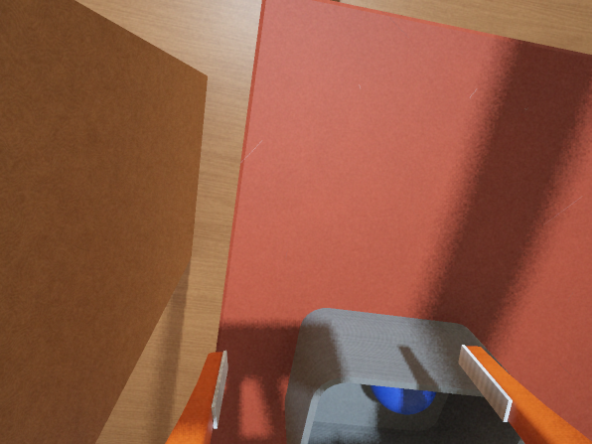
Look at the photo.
Move the end effector until it points at the bin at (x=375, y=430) — how far in each direction, sideways and vertical?
(A) 2in right and 5in down (B) 2in left and 5in down (C) 2in left and 5in up (D) 2in right and 5in up
A
How far the fingers are from the spot at (x=257, y=420)?
(A) 2in (B) 6in (C) 3in (D) 1in
B
In image terms, is the spot at (x=255, y=440) left of the end effector?
(A) No (B) Yes
B
